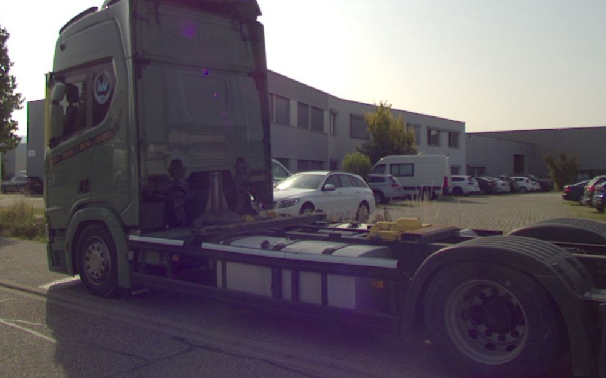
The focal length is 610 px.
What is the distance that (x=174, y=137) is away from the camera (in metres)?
7.10

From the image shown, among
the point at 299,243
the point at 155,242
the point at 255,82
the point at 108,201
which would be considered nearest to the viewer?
the point at 299,243

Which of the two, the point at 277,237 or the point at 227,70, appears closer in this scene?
the point at 277,237

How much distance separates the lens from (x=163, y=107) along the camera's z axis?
7.04 meters

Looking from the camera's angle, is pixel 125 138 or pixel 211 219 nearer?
pixel 125 138

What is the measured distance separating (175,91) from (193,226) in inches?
63.0

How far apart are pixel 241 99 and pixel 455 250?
3814 millimetres

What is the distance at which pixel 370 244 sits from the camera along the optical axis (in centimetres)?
591

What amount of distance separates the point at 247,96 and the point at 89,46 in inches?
88.2

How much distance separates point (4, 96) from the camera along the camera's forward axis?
51.1ft

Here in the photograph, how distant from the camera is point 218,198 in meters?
7.64

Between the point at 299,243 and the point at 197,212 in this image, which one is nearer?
the point at 299,243

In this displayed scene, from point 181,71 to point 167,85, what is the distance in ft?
1.20

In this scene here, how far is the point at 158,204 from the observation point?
691 cm

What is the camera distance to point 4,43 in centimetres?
1560

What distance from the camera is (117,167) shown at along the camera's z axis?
6830 mm

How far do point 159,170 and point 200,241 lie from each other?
47.3 inches

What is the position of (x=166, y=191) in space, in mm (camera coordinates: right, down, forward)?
(-1619, 31, 7022)

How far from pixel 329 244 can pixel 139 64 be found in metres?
3.03

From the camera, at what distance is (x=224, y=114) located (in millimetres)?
7848

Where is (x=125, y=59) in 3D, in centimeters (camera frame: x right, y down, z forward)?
(-204, -144, 673)

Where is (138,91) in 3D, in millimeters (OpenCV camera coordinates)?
(-1886, -1083, 6742)

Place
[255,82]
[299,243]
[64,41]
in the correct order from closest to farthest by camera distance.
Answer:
[299,243]
[64,41]
[255,82]
